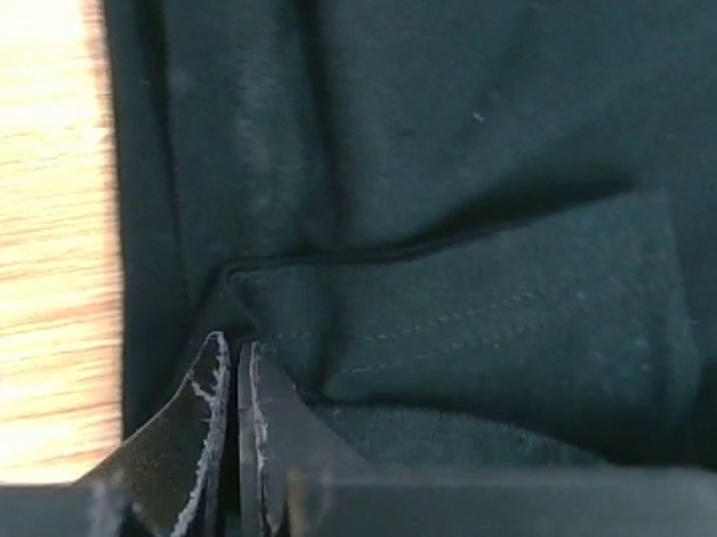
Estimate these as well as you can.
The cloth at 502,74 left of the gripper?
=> No.
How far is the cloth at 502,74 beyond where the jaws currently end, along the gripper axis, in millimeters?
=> 53 millimeters.
